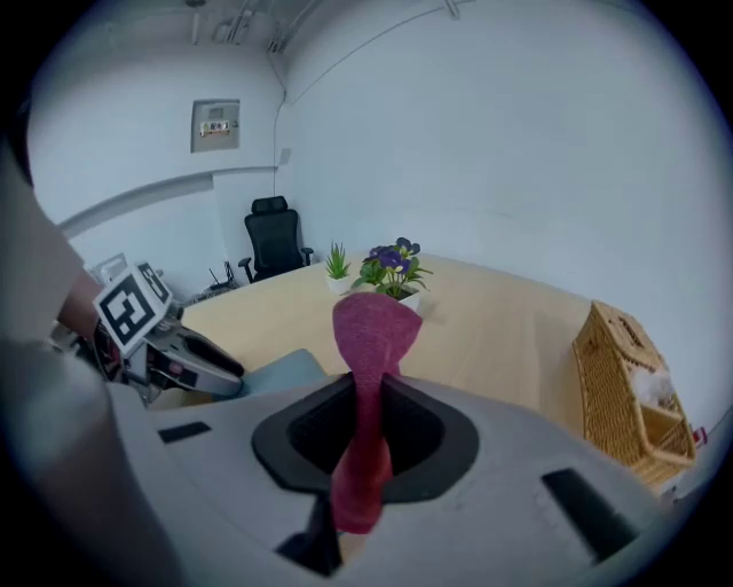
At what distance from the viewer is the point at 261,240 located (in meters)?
1.59

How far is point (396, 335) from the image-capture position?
0.376ft

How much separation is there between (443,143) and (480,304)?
74.6cm

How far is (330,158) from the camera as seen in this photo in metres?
1.14

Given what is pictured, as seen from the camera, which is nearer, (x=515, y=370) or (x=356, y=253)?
(x=515, y=370)

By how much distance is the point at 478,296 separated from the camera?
16.77 inches

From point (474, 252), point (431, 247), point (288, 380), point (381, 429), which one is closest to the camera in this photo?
point (381, 429)

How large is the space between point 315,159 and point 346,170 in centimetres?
45.4

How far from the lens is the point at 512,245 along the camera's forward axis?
580 mm

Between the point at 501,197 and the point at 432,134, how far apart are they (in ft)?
1.45

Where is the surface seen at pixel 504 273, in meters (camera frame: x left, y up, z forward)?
(-0.549, 0.057, 0.585)

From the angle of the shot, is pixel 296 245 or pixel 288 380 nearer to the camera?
pixel 288 380

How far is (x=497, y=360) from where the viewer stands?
9.11 inches

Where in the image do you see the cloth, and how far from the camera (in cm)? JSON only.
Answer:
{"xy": [372, 326], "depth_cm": 11.0}

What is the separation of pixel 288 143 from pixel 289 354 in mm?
2180

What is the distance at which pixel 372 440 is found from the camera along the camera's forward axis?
0.09 m

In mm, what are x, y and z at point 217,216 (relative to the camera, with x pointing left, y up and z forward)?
(1579, 748, 1378)

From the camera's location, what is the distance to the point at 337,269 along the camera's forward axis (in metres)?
0.43
